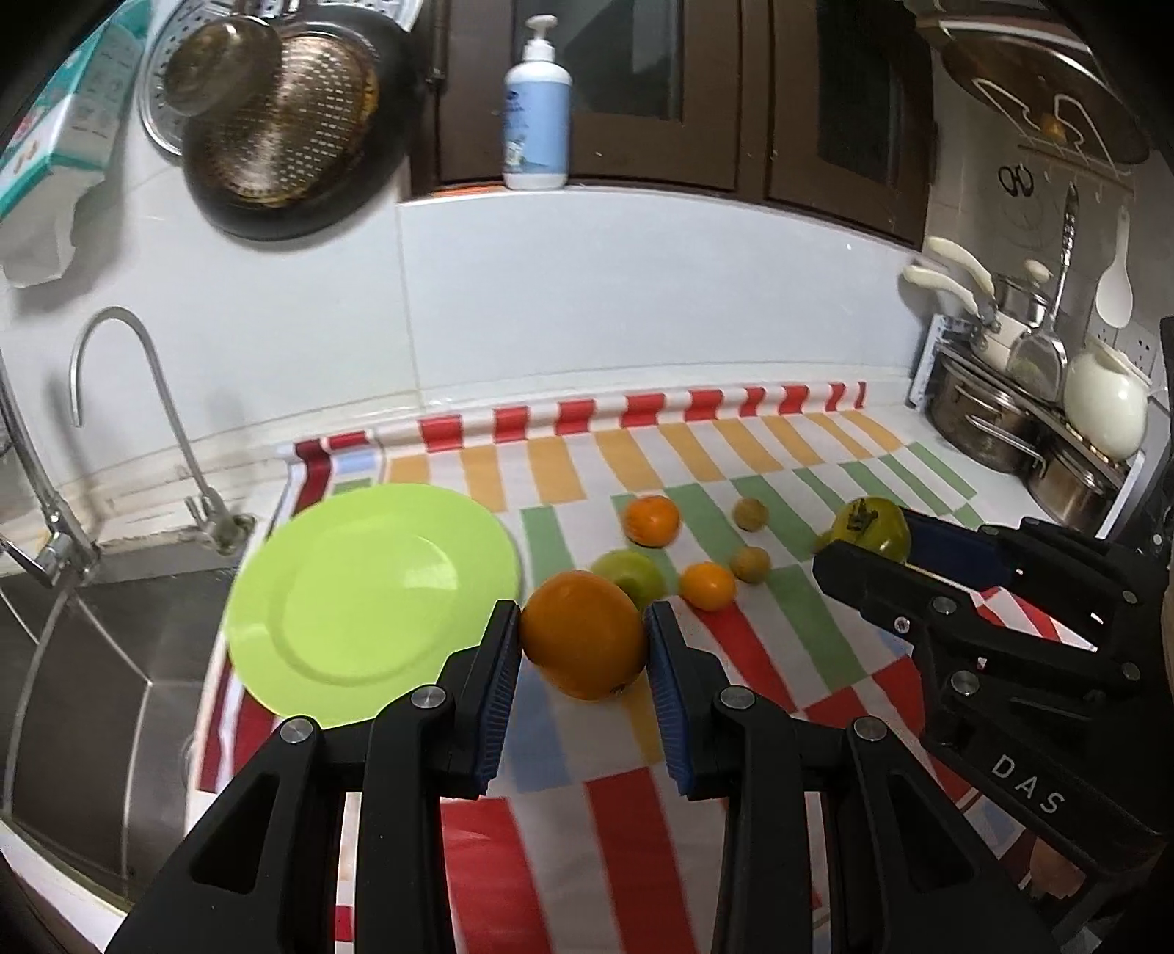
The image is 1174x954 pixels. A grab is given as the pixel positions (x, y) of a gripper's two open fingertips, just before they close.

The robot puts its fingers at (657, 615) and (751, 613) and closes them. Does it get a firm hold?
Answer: No

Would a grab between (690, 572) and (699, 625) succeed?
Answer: Yes

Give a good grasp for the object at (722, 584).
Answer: [[658, 590], [749, 597]]

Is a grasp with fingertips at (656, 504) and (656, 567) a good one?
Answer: Yes

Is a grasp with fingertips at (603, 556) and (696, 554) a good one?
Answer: No

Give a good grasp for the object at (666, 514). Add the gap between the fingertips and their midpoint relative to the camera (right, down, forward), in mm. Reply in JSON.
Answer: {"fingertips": [[613, 534], [689, 531]], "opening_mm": 59, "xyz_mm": [53, 26, 340]}

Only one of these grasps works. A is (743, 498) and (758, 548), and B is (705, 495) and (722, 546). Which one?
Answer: A

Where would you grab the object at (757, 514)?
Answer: [[713, 511], [784, 531]]

